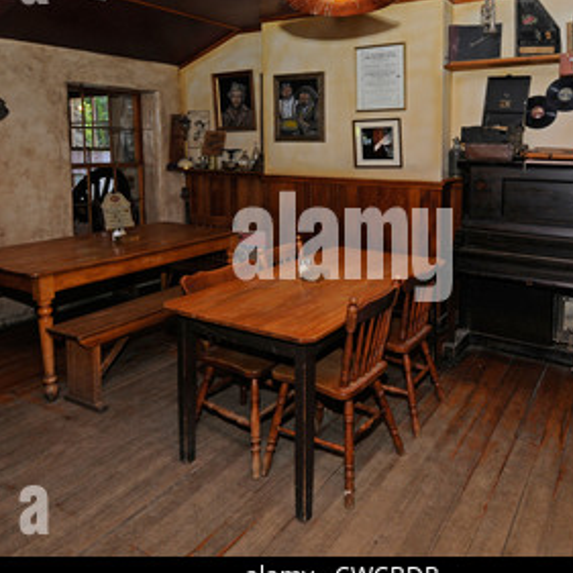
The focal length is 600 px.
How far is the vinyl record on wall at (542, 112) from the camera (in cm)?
457.4
